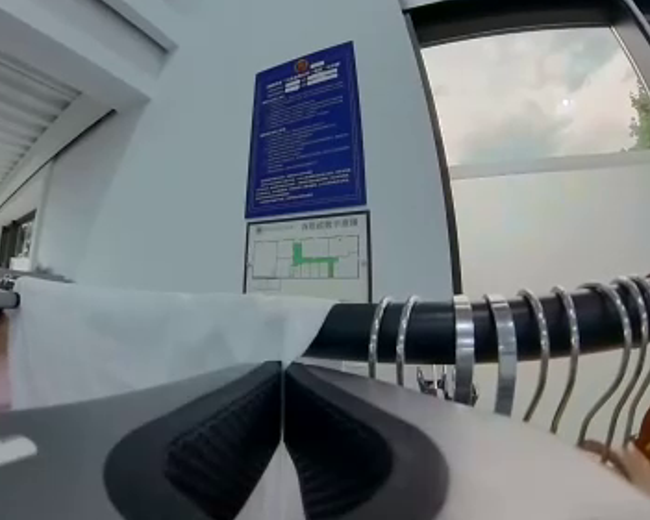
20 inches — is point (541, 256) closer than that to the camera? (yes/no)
no
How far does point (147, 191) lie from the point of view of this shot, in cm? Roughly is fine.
about 86 centimeters
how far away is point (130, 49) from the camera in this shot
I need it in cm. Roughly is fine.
about 83 centimeters
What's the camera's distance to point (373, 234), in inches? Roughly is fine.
about 22 inches
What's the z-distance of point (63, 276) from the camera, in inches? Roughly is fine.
about 43 inches
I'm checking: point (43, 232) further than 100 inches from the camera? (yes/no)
no
